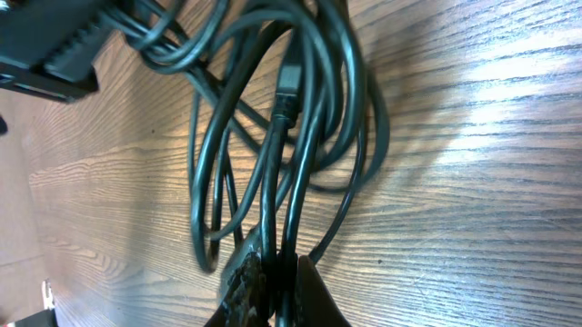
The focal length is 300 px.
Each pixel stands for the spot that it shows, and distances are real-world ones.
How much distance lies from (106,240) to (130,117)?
0.235m

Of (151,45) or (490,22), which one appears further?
(151,45)

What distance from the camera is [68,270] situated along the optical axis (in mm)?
659

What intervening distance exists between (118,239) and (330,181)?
1.264 ft

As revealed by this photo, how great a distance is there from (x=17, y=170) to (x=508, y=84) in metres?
1.078

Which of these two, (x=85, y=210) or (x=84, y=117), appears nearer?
(x=84, y=117)

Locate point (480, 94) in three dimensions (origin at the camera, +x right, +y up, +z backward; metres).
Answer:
(0.085, 0.030, -0.129)

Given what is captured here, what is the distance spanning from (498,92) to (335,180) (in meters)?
0.094

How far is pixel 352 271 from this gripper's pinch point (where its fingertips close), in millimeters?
104

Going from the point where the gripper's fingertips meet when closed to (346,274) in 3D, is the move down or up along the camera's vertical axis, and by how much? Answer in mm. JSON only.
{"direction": "down", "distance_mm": 37}

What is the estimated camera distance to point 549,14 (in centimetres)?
11.2

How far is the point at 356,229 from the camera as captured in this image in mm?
178

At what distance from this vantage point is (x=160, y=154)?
31.5 cm

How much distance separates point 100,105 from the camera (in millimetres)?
403

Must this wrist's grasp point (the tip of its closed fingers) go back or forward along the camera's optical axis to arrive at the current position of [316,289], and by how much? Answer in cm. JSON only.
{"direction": "back", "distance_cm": 2.5}

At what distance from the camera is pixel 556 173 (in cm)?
11.7

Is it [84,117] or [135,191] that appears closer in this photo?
[135,191]

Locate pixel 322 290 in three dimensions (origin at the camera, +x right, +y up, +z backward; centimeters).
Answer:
(0.8, -3.1, -7.0)

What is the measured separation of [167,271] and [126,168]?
0.458 ft

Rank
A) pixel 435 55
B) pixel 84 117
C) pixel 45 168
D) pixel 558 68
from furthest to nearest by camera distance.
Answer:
1. pixel 45 168
2. pixel 84 117
3. pixel 435 55
4. pixel 558 68

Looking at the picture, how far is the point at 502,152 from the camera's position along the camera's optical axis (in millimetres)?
127

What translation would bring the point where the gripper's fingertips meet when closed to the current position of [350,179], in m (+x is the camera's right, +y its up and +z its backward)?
(0.036, 0.025, -0.076)

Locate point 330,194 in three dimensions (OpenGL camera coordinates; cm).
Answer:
(2.6, -2.1, -18.6)

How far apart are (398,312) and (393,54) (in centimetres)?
14.3

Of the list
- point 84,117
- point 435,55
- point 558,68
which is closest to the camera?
point 558,68

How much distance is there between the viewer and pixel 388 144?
0.518 ft

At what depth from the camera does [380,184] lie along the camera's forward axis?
0.164 m
